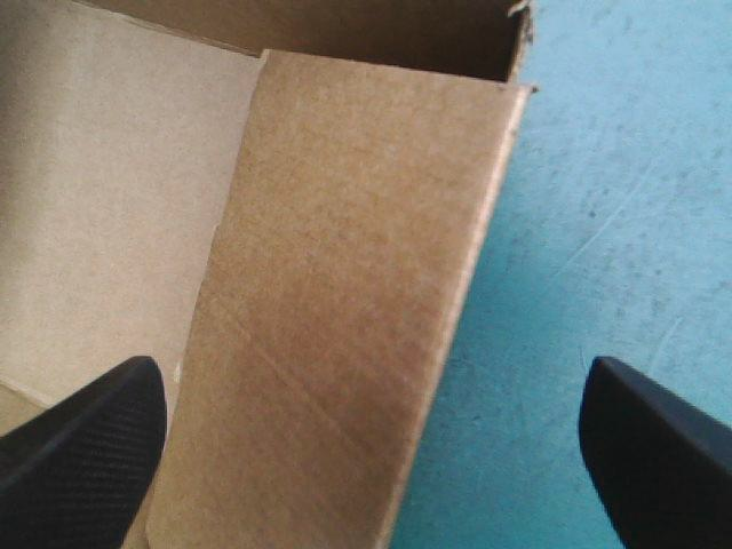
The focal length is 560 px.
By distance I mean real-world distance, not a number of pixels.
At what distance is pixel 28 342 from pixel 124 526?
19.7 centimetres

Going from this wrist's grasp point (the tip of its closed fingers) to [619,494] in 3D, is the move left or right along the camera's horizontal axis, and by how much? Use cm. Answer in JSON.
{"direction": "right", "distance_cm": 4.6}

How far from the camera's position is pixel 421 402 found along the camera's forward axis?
4.39 inches

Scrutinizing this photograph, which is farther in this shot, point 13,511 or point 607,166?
point 607,166

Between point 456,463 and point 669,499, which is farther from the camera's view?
point 456,463

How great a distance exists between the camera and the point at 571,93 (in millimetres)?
221

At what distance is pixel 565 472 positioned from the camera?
0.735 feet

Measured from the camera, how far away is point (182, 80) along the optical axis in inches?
9.77

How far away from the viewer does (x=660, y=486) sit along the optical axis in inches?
3.67

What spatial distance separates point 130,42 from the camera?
0.827ft

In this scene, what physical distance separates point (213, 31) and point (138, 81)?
4.4 centimetres

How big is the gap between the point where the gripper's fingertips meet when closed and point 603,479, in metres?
0.048

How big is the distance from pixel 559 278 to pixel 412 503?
0.111 meters

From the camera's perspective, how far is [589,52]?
0.722 ft

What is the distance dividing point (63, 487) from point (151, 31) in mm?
216

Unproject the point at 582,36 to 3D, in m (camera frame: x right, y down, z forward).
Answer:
(0.084, -0.082, 0.221)

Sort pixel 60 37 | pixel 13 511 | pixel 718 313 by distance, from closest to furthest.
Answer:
pixel 13 511 → pixel 718 313 → pixel 60 37

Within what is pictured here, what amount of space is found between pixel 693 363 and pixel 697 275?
0.033m

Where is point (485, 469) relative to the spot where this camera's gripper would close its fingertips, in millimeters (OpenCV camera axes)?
(47, 58, 107)

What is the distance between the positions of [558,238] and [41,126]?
234 millimetres

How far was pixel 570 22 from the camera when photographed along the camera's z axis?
0.726 feet

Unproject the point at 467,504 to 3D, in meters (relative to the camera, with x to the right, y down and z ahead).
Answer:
(0.042, 0.105, 0.231)

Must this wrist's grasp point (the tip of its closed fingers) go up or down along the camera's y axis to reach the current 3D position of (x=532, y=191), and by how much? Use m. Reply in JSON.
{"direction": "up", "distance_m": 0.054}

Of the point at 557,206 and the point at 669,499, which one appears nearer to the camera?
the point at 669,499

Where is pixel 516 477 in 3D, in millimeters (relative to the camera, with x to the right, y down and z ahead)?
(61, 92, 228)

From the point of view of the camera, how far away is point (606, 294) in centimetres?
22.0

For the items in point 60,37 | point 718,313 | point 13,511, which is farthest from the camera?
point 60,37
